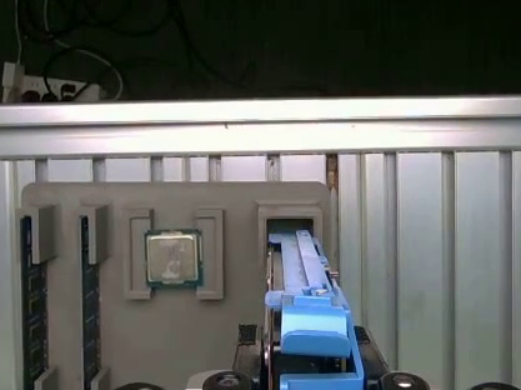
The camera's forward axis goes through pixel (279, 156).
Question: Write the position of the bare processor chip relative to the camera as x, y, z, in inches, using the axes x right, y down, z forward.
Answer: [-2.6, 2.6, 12.5]

